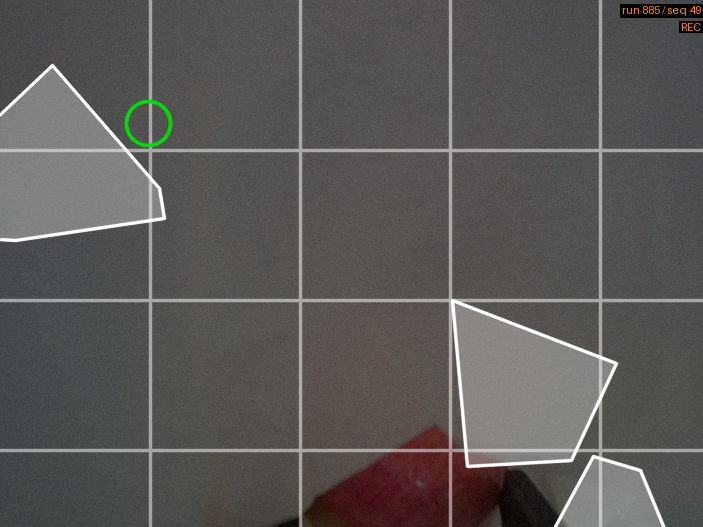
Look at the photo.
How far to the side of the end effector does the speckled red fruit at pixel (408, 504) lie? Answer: 0.2cm right.
